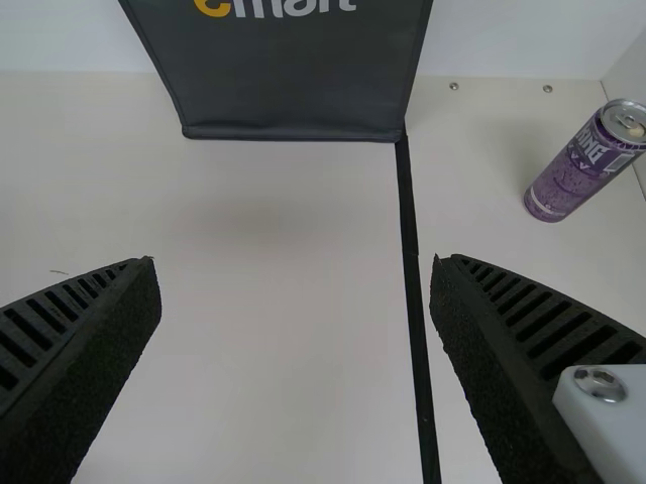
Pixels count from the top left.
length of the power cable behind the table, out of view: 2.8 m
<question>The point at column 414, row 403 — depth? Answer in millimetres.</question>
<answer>402</answer>
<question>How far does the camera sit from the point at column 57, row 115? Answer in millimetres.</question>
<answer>554</answer>
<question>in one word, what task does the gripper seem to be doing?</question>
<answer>unclear</answer>
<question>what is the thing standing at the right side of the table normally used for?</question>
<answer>it's normally used for holding a drink.</answer>
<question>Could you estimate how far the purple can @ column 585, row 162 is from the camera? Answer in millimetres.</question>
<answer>392</answer>
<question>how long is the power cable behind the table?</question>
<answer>2.8 m</answer>
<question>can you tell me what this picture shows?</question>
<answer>a gripper's two dark jaws are over a white table with a purple drink can on the right, a black strip running down the surface and a dark panel with a store logo at the back.</answer>
